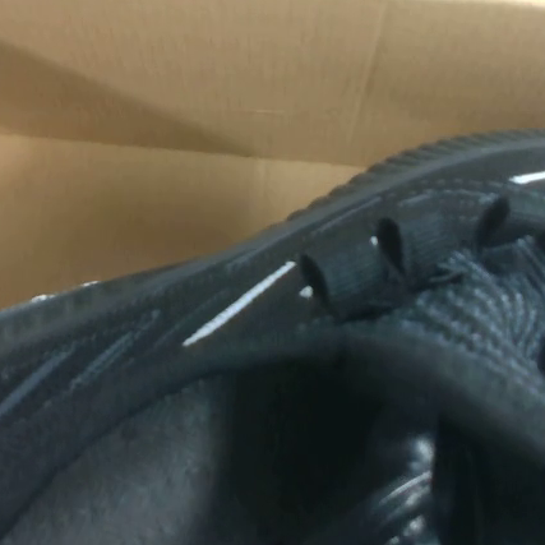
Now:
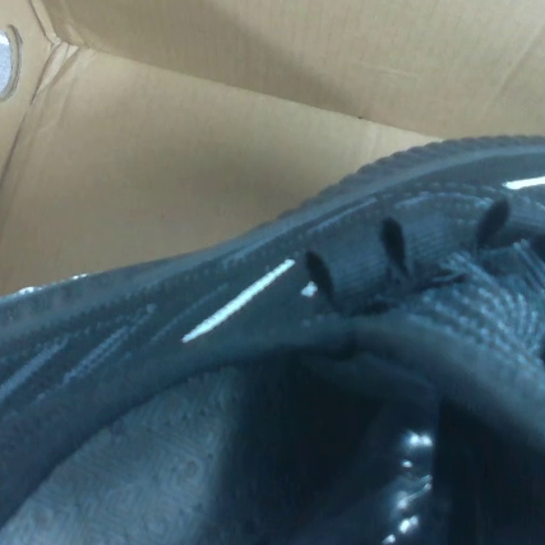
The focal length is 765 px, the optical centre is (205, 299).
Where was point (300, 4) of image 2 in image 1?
[159, 67]
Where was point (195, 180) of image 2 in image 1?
[104, 238]
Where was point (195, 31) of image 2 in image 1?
[75, 102]
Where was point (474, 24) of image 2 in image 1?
[315, 62]
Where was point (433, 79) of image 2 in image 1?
[297, 113]
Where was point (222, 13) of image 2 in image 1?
[94, 84]
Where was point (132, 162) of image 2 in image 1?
[42, 231]
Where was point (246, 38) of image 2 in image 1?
[123, 102]
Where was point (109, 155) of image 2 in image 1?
[19, 227]
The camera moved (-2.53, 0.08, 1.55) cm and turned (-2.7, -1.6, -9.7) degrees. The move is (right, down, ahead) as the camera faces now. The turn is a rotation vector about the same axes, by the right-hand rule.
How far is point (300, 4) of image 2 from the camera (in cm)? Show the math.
Match in image 1: (159, 67)
Lens distortion: small
With the camera's turn undone = (159, 67) rotated by (2.7, 1.6, 9.7) degrees = (223, 25)
Shift in x = 223 - 300 = -77 px
Pixels from centre = 223 - 205 = 18 px
Depth = (focal length * move right - pixels from centre * move ahead) / shift = (765 * (-2.53) - 18 * 1.55) / (-77) = (-1935.45 - 27.9) / (-77) = -1963.35 / (-77) = 25.5 cm
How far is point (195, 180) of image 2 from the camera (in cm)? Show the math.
Match in image 1: (104, 238)
Lens distortion: small
With the camera's turn undone = (104, 238) rotated by (2.7, 1.6, 9.7) degrees = (140, 188)
Shift in x = 140 - 195 = -55 px
Pixels from centre = 140 - 205 = -65 px
Depth = (focal length * move right - pixels from centre * move ahead) / shift = (765 * (-2.53) - (-65) * 1.55) / (-55) = (-1935.45 - (-100.75)) / (-55) = -1834.7 / (-55) = 33.4 cm
